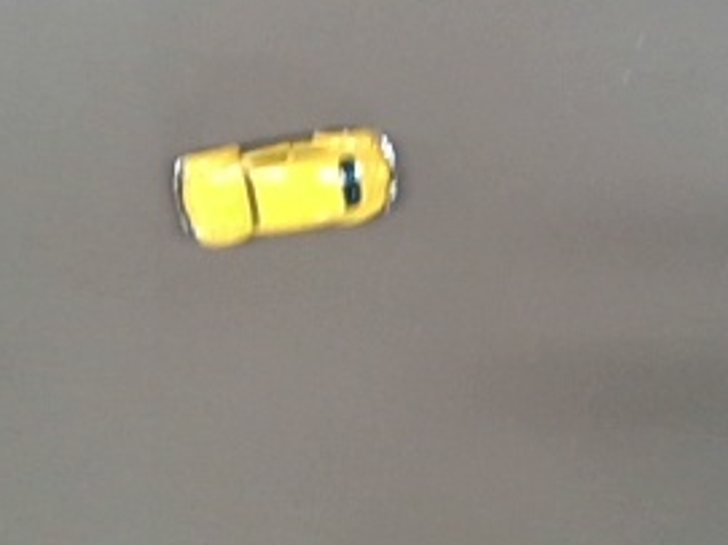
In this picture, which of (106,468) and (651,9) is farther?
(106,468)

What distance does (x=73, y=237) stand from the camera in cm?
55.3

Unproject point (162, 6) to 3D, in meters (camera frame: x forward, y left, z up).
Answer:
(0.523, 0.102, 0.135)

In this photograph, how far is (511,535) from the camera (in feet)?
1.966

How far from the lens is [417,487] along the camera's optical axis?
1.942ft

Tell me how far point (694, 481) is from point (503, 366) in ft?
0.426

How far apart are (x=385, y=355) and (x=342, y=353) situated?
0.024 m

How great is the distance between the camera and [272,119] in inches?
21.21

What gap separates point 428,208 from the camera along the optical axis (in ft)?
1.807

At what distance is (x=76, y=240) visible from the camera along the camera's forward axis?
554 millimetres

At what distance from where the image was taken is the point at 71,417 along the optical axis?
57.9 cm

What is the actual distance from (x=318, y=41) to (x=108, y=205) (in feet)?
0.460

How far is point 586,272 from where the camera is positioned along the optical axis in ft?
1.837

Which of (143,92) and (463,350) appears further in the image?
(463,350)

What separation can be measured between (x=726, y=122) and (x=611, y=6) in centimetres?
8.7

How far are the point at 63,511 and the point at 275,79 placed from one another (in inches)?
10.71

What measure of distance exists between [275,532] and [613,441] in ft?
0.649

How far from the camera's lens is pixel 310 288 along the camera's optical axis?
0.562m

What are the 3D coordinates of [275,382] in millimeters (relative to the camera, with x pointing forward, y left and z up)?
(576, 49, -60)

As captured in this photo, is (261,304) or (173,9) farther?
(261,304)

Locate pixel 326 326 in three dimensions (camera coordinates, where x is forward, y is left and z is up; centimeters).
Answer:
(56.8, 2.0, -2.9)
